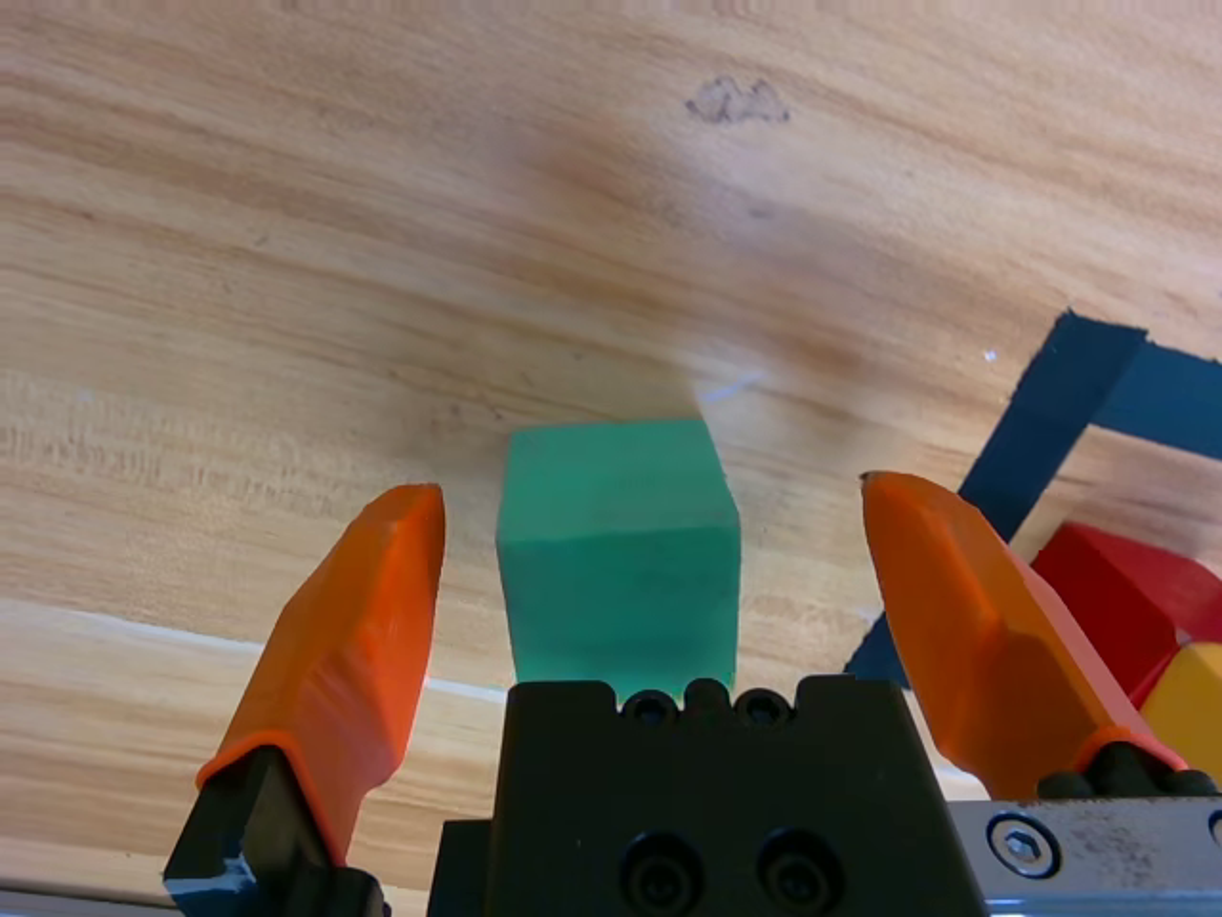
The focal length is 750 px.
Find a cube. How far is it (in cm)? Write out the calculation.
Pixel: (619, 554)
Endpoints: (500, 567), (740, 555)
Span in the image = sqrt((740 - 500)^2 + (567 - 555)^2) = 240 px
Physical span: about 3.9 cm
Depth = focal length * physical span / span in the image = 750 * 3.9 / 240 = 12.2 cm
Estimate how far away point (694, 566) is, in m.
0.124
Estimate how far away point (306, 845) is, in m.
0.081
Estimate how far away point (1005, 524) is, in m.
0.174
